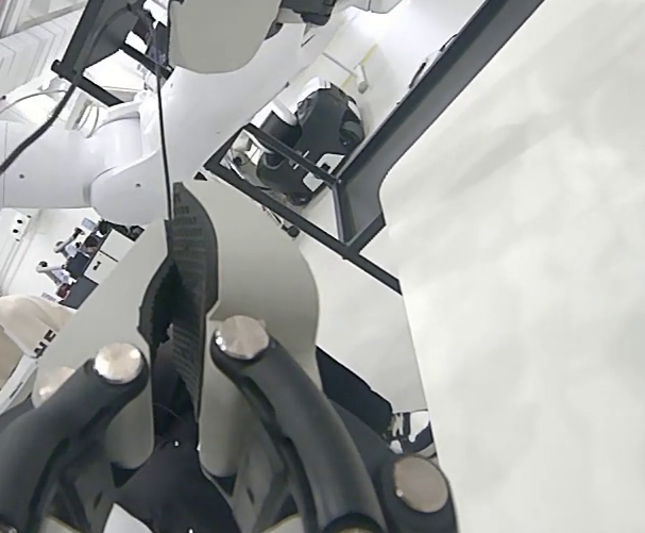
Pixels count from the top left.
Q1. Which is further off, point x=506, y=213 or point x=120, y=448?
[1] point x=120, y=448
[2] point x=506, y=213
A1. [2]

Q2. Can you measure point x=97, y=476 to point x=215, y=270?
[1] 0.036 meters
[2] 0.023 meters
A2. [1]

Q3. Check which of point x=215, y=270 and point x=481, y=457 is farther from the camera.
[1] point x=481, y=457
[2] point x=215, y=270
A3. [1]

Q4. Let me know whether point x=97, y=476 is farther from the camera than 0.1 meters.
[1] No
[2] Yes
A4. [1]

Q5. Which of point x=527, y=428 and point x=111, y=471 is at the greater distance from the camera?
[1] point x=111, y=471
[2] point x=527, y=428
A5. [2]

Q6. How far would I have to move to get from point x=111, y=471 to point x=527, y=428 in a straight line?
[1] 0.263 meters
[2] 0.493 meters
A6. [1]

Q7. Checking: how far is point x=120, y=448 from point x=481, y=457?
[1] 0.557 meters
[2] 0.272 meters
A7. [2]

